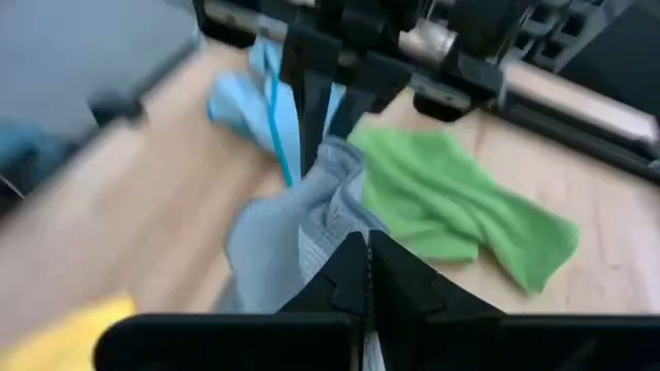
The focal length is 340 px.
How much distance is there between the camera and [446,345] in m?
0.049

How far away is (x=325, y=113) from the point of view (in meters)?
0.183

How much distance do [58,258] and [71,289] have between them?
0.033 m

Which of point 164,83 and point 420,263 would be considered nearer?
point 420,263

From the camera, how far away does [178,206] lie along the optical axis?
0.343 meters

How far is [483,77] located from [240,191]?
0.266m

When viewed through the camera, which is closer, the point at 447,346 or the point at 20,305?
the point at 447,346

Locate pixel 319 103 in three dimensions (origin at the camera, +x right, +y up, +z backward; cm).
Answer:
(-0.7, 4.5, -18.2)

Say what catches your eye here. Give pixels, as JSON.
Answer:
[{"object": "grey towel", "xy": [340, 221]}]

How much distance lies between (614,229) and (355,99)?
46.4 centimetres

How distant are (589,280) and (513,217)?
13.0cm

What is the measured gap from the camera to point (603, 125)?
0.544 metres

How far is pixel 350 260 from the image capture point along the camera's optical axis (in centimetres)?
8.2

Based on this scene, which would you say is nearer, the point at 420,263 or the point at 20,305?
the point at 420,263

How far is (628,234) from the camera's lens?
0.445m

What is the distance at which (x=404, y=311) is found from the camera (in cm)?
6.7

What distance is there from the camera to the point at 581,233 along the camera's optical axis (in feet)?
1.413

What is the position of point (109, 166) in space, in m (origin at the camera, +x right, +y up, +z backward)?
(-0.235, 0.022, -0.351)
